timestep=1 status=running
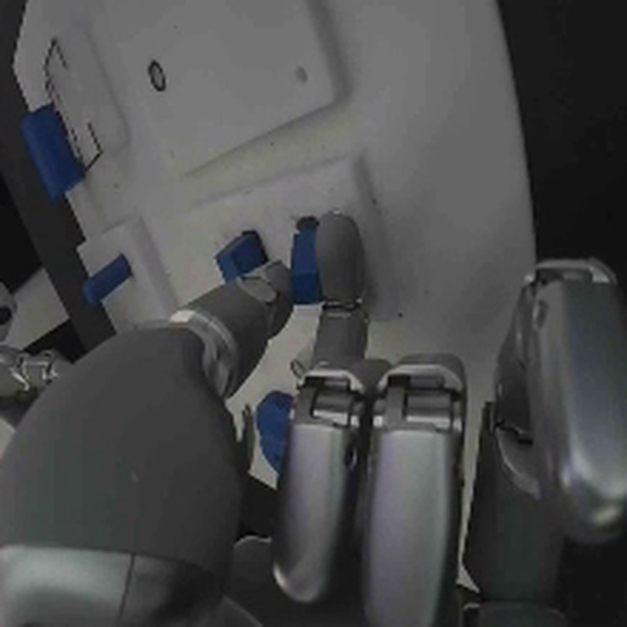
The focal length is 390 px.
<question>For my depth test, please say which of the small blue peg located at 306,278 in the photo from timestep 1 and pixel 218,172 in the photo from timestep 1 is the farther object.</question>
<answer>Pixel 218,172 in the photo from timestep 1</answer>
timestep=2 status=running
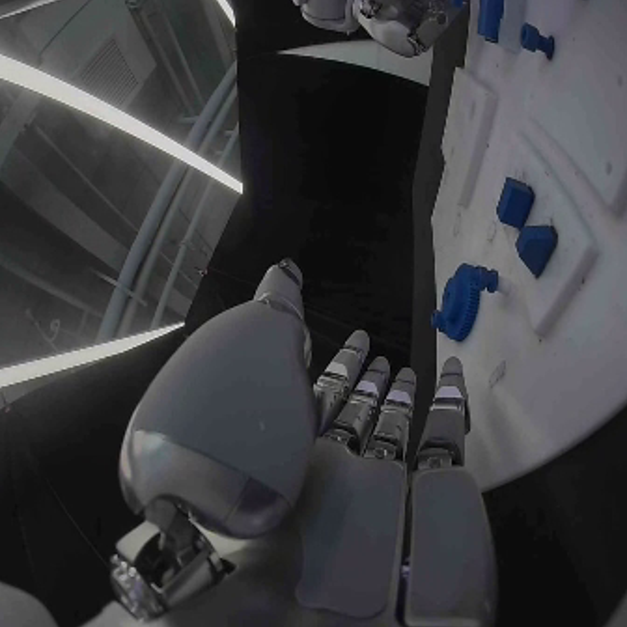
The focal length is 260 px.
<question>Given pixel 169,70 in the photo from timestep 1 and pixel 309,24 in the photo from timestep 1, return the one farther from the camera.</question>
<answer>Pixel 169,70 in the photo from timestep 1</answer>
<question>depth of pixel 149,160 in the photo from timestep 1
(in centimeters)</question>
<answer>20 cm</answer>
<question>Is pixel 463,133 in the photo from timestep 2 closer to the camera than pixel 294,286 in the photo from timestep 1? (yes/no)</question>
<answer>No</answer>
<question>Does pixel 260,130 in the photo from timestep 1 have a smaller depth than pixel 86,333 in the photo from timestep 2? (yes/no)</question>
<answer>Yes</answer>
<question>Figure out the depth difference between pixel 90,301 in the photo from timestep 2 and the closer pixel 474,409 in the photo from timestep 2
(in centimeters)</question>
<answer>139 cm</answer>
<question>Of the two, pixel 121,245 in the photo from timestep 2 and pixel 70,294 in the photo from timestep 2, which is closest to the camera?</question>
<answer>Pixel 70,294 in the photo from timestep 2</answer>
